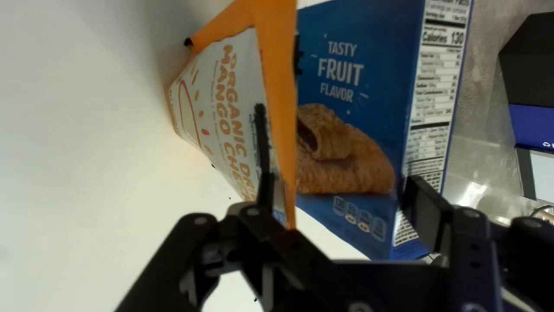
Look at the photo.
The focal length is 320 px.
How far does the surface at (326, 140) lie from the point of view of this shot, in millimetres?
210
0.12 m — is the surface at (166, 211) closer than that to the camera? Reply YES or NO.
NO.
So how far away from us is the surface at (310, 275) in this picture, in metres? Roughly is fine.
0.08
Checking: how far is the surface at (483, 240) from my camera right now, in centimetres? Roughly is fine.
10
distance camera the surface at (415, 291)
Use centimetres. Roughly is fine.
8
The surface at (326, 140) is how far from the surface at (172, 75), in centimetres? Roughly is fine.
15
